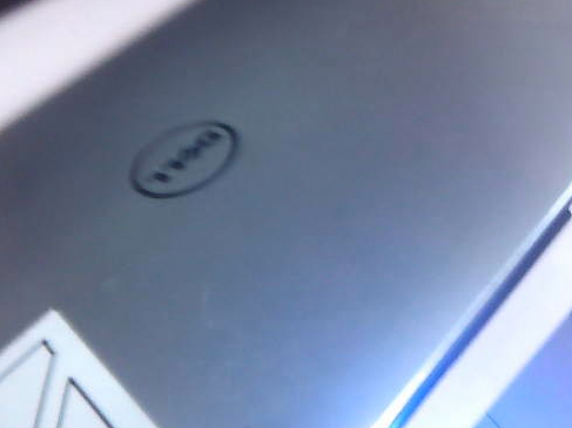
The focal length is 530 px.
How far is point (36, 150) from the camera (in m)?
0.228
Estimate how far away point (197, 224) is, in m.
0.171
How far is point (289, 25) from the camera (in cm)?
23.4
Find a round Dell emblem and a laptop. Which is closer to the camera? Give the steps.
Round Dell emblem: at (190, 154), depth ≈ 19.5 cm
Laptop: at (266, 209), depth ≈ 16.8 cm
Compare the depths: 16.8 < 19.5
Closer: laptop
